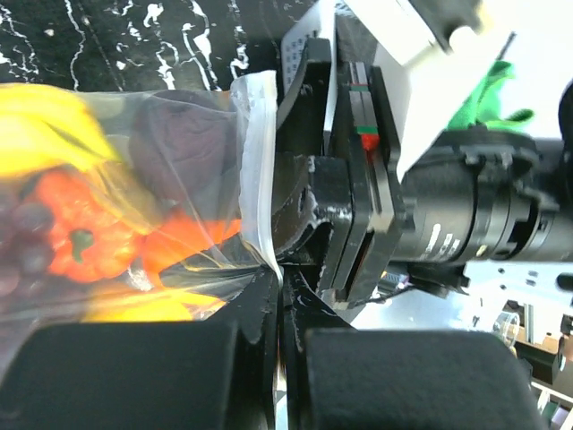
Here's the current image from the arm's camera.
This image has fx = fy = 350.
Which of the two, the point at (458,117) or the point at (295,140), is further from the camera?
The point at (458,117)
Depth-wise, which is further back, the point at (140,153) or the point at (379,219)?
The point at (140,153)
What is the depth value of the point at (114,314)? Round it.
20 cm
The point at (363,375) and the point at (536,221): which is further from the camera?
The point at (536,221)
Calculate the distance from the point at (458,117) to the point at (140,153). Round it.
33 cm
